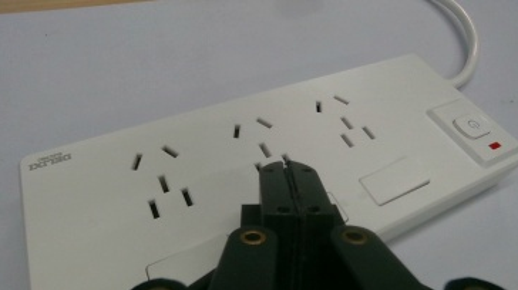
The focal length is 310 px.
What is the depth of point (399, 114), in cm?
15.5
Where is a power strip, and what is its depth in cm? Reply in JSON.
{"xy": [137, 192], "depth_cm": 11.7}
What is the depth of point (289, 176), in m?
0.096
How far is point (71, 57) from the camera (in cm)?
19.5
